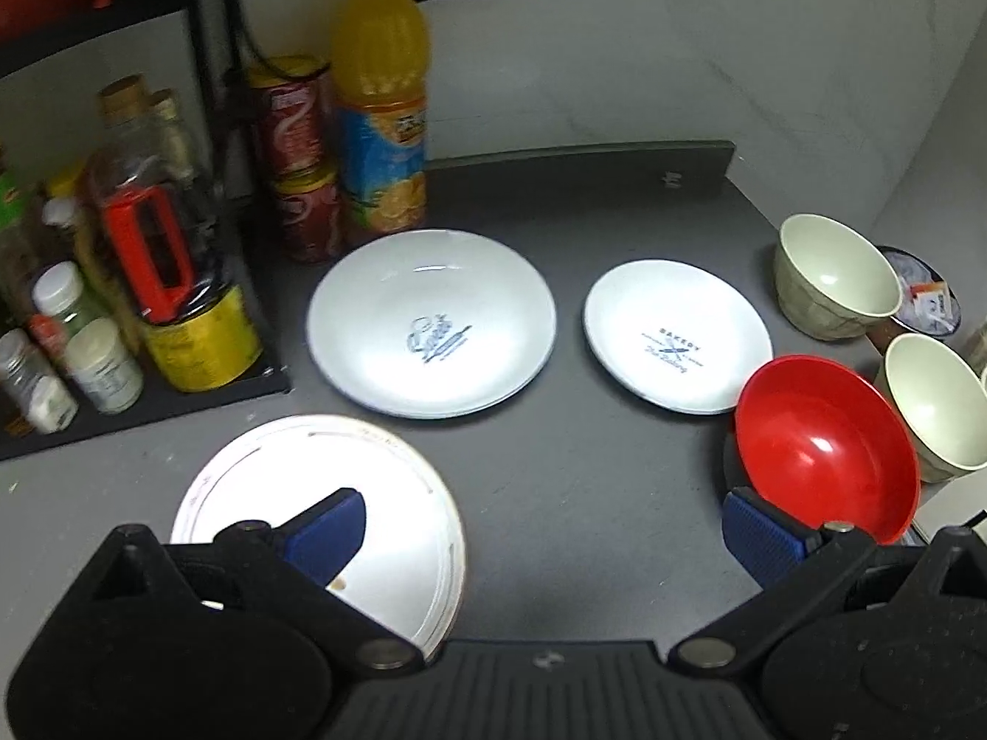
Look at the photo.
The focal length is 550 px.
What is the distance between the camera and the rimmed plate at column 431, row 324? ~0.459m
Do you know how wide the rimmed plate at column 431, row 324 is? ~0.202m
the depth at the large cream ceramic bowl at column 828, row 300? ~0.466m
Please compute the straight-line distance between the rimmed plate at column 431, row 324 and the large cream ceramic bowl at column 828, row 300. ~0.364m
